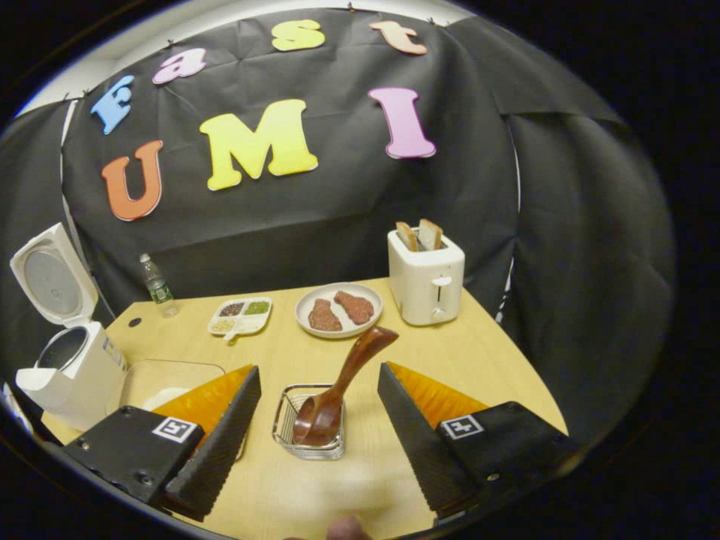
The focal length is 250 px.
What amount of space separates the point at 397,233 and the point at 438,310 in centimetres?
23.1

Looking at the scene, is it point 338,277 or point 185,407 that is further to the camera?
point 338,277

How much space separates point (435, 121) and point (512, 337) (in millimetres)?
1073

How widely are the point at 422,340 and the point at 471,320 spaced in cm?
13.0

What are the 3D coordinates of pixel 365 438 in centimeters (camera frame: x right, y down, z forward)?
(2.2, 26.2, 25.9)

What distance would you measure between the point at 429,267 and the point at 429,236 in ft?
0.406

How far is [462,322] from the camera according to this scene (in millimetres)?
485

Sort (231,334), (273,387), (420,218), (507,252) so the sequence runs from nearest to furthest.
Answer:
1. (273,387)
2. (231,334)
3. (420,218)
4. (507,252)

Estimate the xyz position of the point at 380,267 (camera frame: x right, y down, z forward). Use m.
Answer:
(0.070, -0.010, 0.816)

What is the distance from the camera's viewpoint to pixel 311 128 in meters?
0.630

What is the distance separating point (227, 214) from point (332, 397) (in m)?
0.682

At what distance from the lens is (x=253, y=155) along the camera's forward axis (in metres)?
0.625

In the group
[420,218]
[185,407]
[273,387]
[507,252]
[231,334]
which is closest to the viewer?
[185,407]

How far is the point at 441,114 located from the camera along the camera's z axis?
646mm

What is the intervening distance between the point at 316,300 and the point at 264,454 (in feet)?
1.396

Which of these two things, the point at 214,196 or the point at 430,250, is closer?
the point at 430,250

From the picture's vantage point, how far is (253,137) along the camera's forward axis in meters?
0.604

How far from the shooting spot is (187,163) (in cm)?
57.5

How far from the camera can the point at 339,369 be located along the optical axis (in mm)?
395

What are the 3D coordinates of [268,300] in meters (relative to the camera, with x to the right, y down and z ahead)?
(-0.244, 0.093, 0.613)

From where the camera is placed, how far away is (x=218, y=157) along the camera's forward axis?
0.598 meters

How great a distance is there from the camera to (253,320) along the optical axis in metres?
0.528

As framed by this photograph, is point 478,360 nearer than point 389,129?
Yes
